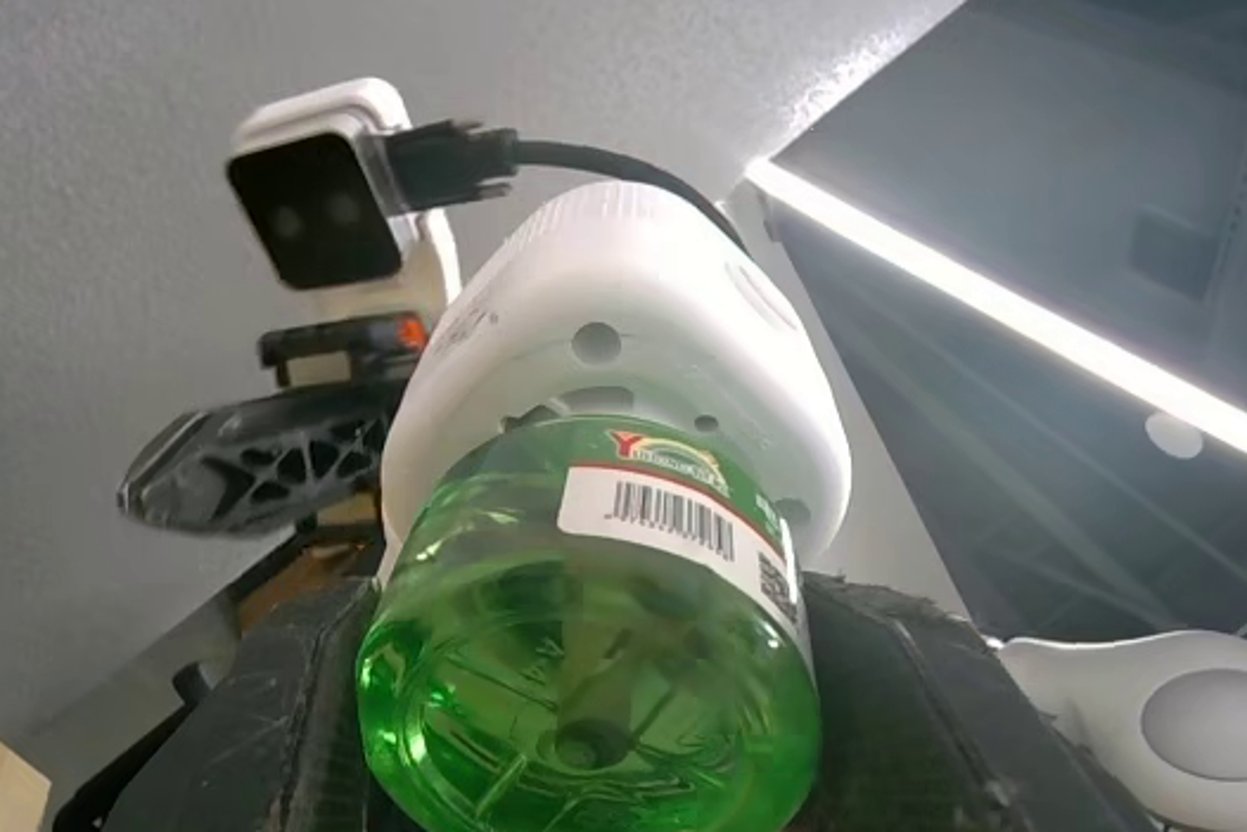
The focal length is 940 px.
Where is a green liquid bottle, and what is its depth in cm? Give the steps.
Pixel: (589, 700)
Endpoints: (361, 651), (804, 651)
Size in pixels = 804 - 361 = 443 px
True size ≈ 3.9 cm
Distance from the camera = focal length · true size / size in pixels = 940 · 3.9 / 443 = 8.3 cm
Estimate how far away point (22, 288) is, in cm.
60.4
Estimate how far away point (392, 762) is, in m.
0.090
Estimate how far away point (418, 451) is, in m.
0.117
